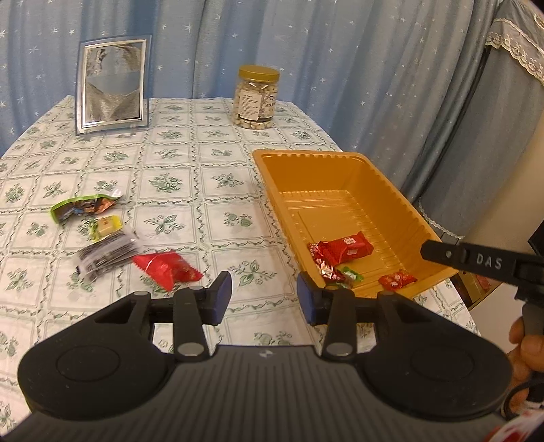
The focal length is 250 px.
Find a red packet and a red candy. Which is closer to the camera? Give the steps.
Red packet: at (346, 249), depth ≈ 30.3 cm
Red candy: at (167, 267), depth ≈ 22.2 cm
Depths: 22.2 < 30.3
Closer to the camera: red candy
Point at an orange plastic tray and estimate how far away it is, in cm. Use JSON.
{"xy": [323, 197], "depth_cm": 42.1}
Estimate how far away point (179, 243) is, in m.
0.299
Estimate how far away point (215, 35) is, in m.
0.605
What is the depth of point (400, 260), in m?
0.337
